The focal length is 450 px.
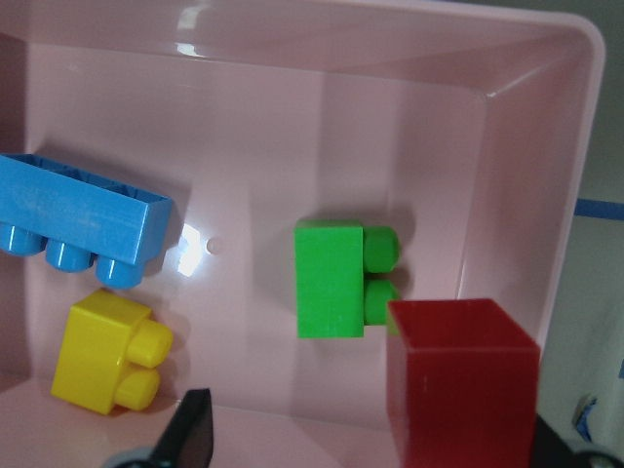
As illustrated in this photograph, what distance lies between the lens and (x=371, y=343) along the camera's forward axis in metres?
0.290

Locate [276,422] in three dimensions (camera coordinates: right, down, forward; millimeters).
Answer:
(-25, 123, 297)

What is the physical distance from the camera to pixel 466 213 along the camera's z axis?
0.894 feet

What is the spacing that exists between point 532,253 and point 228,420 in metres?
0.211

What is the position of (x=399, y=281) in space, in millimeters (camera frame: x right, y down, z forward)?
(53, 29, 282)

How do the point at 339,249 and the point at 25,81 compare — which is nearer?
the point at 339,249

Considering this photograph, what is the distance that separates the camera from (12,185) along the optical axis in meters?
0.254

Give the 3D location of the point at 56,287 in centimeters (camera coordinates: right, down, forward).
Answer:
(-17.0, 3.5, 29.9)

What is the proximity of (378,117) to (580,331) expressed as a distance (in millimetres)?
183

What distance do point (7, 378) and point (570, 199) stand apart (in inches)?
13.95

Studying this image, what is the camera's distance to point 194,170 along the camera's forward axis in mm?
279

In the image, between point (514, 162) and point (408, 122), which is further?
point (408, 122)

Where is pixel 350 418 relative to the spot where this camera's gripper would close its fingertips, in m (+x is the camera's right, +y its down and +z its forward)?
(0.012, 0.064, 0.139)

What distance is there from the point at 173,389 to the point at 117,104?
18.7 cm

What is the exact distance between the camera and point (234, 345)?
0.297m

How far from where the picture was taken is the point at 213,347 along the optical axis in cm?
29.8

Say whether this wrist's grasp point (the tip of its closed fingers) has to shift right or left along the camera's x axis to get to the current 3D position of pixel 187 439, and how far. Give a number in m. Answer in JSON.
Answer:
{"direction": "left", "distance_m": 0.045}

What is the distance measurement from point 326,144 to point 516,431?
19.0 cm

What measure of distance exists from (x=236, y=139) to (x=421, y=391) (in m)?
0.196

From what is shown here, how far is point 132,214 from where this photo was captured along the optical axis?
0.827 feet

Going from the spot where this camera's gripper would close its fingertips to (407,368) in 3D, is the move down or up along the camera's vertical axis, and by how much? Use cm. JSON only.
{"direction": "up", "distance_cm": 2.1}

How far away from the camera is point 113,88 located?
274 mm

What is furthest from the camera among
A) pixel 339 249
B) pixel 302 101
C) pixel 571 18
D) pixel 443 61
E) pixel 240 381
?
pixel 240 381

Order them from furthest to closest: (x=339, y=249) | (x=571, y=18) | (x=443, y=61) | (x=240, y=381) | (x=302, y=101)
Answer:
(x=240, y=381) > (x=302, y=101) > (x=339, y=249) > (x=443, y=61) > (x=571, y=18)

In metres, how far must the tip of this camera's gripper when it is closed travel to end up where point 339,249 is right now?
0.100

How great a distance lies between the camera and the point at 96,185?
0.252 metres

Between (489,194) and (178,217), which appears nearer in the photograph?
(489,194)
